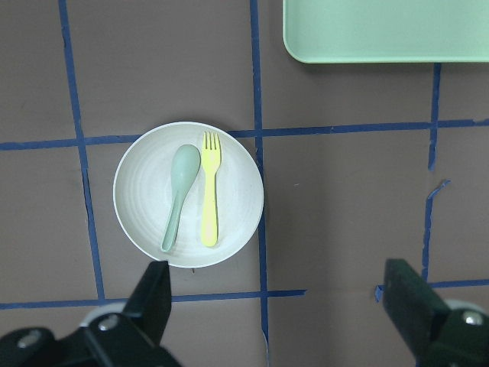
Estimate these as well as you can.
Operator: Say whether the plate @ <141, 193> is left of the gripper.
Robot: Yep
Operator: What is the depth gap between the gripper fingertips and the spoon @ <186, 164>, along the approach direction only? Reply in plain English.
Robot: About 0.320 meters.
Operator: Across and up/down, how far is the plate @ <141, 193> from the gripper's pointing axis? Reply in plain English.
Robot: Move 0.169 meters to the left and 0.045 meters down.
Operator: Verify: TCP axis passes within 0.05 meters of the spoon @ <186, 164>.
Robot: Nope
